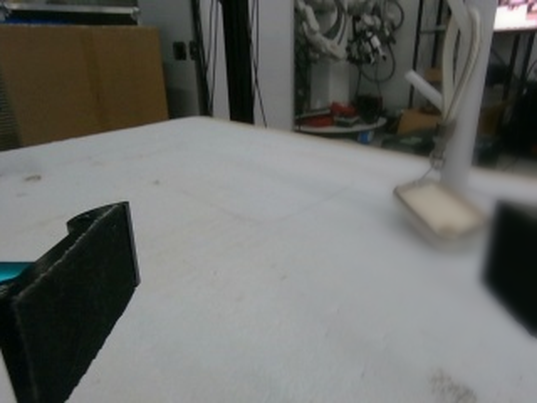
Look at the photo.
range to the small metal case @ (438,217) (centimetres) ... 27.1
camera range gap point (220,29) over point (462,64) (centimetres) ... 115.2
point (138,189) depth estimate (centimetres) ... 38.2
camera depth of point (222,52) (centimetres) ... 143.6
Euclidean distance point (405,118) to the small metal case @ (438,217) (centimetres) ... 243.3
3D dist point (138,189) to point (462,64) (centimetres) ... 31.1
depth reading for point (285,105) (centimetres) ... 243.8
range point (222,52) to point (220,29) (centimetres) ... 8.5
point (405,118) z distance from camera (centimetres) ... 249.1
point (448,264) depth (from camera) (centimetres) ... 23.4
